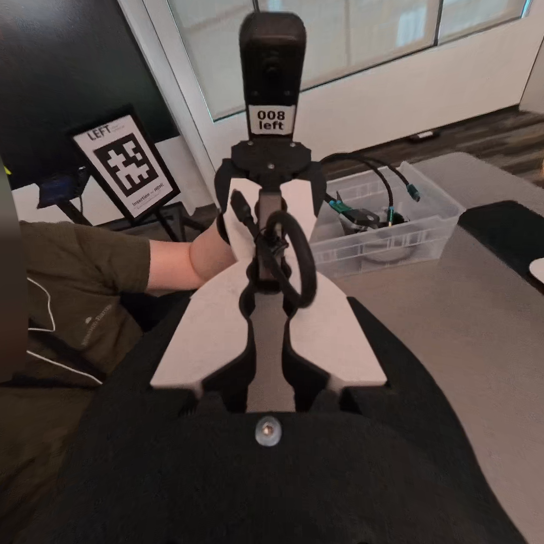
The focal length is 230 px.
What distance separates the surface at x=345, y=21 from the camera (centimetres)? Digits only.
203.8
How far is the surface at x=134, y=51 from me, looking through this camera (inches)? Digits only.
39.7
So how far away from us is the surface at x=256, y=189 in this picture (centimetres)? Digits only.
18.5
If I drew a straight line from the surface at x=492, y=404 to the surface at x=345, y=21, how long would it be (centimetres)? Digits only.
300.9
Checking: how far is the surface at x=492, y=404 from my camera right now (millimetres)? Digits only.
247
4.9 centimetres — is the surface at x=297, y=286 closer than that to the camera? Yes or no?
No
